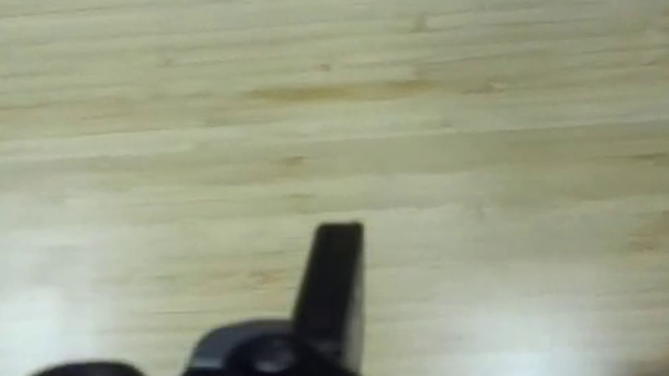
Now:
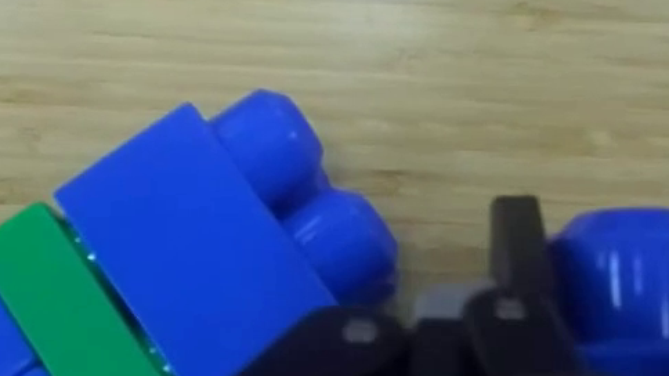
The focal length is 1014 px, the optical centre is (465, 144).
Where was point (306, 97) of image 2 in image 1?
out of view
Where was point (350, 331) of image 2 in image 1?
on the gripper
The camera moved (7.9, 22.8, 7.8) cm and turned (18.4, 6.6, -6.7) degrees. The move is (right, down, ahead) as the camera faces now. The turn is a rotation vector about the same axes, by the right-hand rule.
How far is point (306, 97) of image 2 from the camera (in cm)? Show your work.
Same point in image 1: out of view, so can't triangulate
Depth by eye ≈ 30.4 cm
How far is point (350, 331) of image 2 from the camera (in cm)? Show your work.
Same point in image 1: it moves with the camera, so can't triangulate
Depth by eye ≈ 11.8 cm
